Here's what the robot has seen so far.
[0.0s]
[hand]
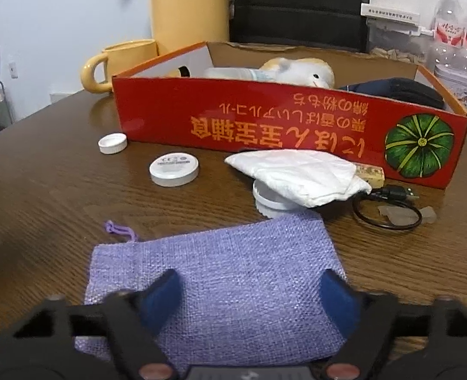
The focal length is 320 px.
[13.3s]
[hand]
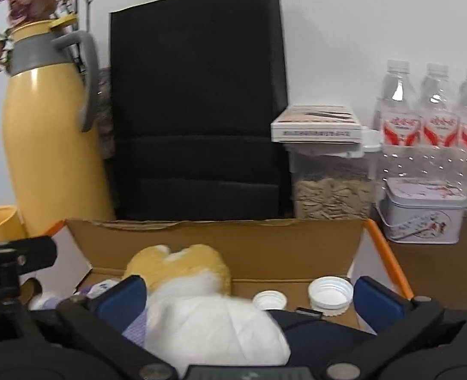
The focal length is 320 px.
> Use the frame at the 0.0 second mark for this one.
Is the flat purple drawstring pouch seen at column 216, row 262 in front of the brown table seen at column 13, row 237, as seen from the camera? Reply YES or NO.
YES.
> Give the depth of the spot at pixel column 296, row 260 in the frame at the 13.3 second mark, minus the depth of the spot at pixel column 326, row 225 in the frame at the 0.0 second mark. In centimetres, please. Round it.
9
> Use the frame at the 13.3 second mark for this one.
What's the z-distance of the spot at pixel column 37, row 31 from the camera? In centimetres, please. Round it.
30
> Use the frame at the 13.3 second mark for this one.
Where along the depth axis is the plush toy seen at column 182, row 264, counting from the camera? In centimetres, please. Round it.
25
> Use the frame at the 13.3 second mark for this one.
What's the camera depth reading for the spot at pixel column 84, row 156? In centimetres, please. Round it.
37
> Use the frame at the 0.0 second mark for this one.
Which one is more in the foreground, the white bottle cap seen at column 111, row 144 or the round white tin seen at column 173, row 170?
round white tin
